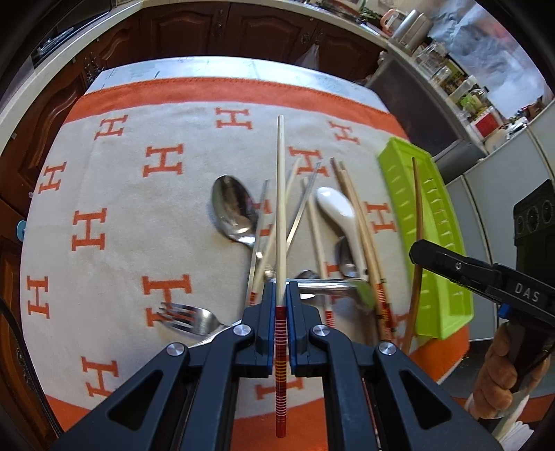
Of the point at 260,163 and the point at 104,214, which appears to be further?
the point at 260,163

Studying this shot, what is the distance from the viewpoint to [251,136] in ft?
0.82

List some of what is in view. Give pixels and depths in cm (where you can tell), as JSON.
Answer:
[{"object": "white ceramic spoon", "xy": [338, 211], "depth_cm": 22.5}, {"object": "pale chopstick", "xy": [281, 208]}, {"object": "green tray", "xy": [444, 301]}, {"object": "fork", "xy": [187, 317], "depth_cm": 16.5}, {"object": "metal spoon", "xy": [231, 211], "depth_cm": 19.2}, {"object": "blanket", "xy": [121, 194], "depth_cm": 18.1}]

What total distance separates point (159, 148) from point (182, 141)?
0.03 meters

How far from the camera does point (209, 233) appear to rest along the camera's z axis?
19.7cm

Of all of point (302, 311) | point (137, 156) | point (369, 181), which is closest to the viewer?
point (302, 311)

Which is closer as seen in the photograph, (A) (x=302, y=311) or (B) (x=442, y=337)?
(A) (x=302, y=311)

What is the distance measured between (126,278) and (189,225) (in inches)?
3.21

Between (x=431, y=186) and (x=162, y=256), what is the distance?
42.6 cm

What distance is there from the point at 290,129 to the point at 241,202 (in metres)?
0.15

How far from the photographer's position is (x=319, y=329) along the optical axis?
0.08 metres

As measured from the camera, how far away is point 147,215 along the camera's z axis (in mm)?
184

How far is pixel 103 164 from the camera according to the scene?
182 mm

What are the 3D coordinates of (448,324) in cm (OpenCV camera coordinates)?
(28.0, 14.4, 23.9)

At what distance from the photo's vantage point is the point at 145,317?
0.15 metres

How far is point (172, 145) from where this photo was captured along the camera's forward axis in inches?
8.50

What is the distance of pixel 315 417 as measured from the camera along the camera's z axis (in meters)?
0.16

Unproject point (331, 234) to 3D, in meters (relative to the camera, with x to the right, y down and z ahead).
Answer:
(0.063, -0.001, 0.235)
